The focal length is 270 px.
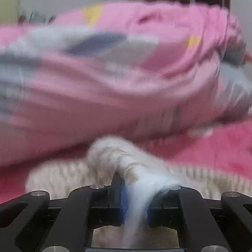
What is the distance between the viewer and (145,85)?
0.470 metres

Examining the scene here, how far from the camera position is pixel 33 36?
407mm

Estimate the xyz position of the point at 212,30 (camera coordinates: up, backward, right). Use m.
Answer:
(0.285, -0.745, 0.259)

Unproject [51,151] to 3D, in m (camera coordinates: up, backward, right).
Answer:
(-0.044, -0.444, -0.127)

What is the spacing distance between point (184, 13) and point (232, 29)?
259 mm

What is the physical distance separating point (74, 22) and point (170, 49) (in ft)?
0.732

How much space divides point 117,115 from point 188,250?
15.52 inches

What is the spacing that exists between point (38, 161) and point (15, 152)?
7.8cm

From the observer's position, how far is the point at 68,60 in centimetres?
41.0

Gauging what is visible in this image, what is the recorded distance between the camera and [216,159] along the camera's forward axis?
0.573 meters

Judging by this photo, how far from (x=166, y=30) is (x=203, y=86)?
155 mm

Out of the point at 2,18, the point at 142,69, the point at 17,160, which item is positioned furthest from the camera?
the point at 2,18

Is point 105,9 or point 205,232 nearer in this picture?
point 205,232

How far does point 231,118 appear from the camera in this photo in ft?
2.557

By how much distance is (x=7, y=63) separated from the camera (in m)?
0.373

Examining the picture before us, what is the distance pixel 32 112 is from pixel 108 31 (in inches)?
7.51

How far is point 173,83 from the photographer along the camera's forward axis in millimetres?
513

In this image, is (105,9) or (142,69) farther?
(105,9)

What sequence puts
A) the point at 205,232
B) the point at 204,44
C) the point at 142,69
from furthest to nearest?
1. the point at 204,44
2. the point at 142,69
3. the point at 205,232

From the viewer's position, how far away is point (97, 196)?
0.338 ft

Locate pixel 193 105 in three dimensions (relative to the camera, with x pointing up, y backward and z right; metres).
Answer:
(0.051, -0.659, 0.168)

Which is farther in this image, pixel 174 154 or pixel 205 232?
pixel 174 154

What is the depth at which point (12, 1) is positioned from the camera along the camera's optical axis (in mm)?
1464
